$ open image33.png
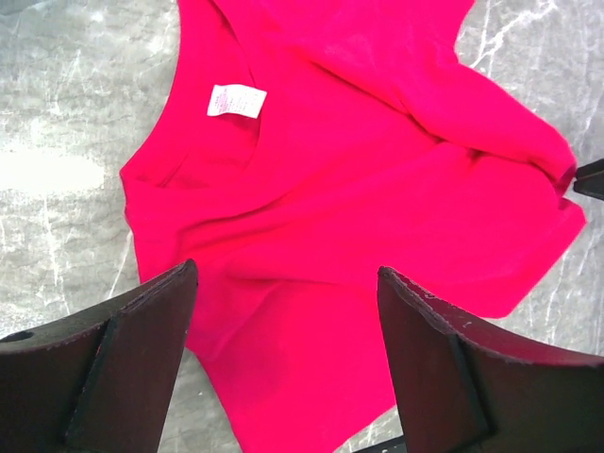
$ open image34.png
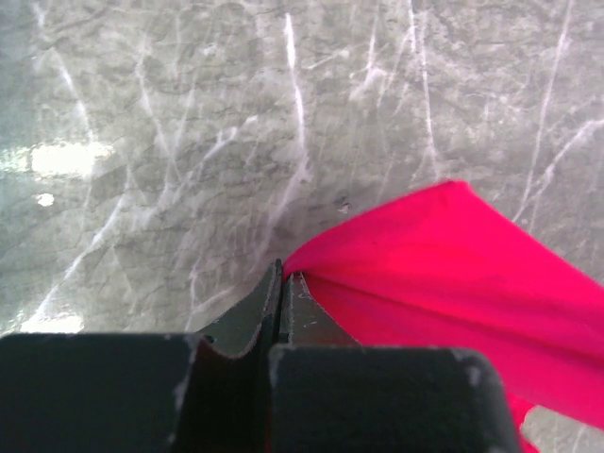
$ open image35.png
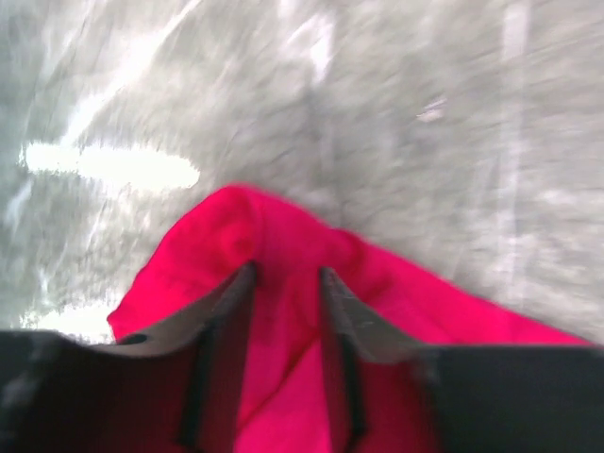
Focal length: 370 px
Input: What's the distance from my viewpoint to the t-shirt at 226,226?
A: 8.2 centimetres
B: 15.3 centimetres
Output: B
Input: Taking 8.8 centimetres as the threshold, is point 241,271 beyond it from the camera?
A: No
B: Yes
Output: B
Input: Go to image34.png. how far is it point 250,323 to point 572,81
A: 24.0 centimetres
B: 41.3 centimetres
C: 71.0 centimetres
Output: B
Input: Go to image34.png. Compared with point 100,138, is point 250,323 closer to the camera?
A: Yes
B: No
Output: A
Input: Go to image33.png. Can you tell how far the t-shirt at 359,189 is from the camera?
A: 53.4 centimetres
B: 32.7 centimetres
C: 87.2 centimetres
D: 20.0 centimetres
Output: B
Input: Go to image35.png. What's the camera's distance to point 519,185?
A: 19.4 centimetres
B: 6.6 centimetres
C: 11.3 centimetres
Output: A
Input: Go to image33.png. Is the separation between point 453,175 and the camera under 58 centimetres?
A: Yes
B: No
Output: A
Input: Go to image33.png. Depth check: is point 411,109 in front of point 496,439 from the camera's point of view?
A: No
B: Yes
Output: A
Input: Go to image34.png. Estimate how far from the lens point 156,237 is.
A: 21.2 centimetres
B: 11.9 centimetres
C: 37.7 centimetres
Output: A
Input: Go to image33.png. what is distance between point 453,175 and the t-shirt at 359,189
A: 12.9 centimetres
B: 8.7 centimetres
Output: A
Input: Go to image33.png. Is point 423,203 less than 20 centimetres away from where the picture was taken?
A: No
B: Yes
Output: A
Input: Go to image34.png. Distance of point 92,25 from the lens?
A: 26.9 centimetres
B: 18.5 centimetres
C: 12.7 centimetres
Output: B
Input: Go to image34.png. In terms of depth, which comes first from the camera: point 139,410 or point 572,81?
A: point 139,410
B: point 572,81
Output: A
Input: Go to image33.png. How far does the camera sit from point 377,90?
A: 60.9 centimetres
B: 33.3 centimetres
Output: B
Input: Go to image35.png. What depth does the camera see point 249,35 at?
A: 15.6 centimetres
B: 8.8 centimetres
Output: A
